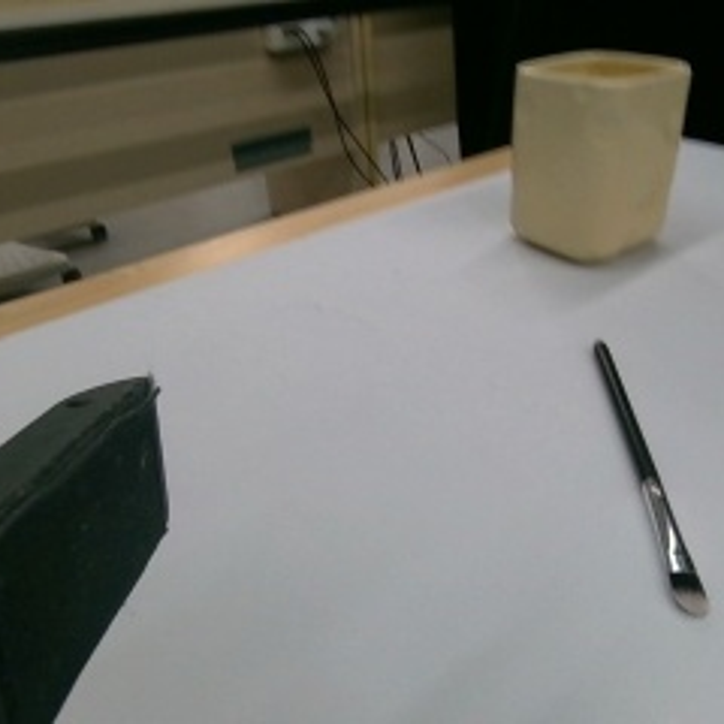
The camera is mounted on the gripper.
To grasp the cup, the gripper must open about 9.6 centimetres.
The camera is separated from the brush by 24.8 centimetres.
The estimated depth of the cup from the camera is 36.6 centimetres.
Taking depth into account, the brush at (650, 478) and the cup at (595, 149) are 20.2 centimetres apart.
